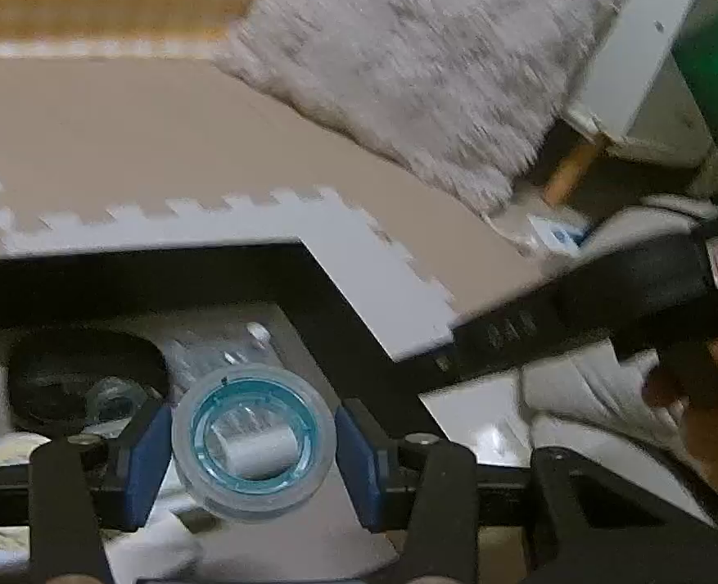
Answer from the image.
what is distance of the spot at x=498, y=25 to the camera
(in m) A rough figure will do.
0.56 m
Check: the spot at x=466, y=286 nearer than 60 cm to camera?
Yes
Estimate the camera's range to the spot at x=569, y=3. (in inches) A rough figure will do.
22 in
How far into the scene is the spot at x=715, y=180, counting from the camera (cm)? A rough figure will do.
98 cm
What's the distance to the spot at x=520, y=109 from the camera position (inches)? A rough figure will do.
24 in
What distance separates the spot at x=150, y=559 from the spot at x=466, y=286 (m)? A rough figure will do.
0.36 m
